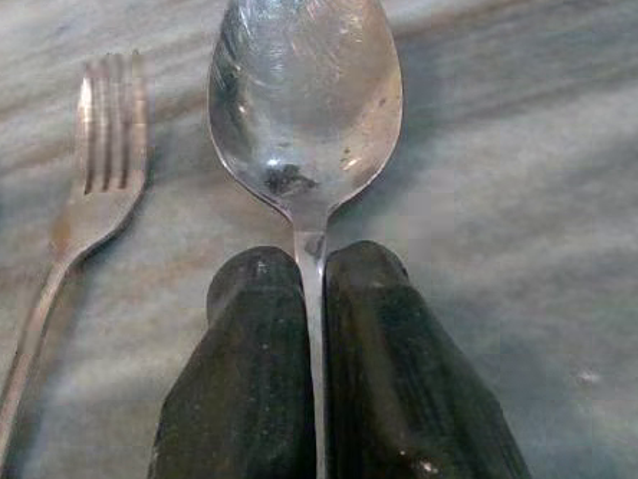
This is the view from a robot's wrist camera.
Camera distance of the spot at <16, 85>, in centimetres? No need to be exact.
18 cm.

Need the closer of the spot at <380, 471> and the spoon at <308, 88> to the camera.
The spot at <380, 471>.

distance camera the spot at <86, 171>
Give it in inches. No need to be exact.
5 in.

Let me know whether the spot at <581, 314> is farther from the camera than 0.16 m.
No.

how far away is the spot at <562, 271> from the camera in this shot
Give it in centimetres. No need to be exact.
9 cm.

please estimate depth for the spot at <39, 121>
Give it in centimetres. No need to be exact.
16 cm.

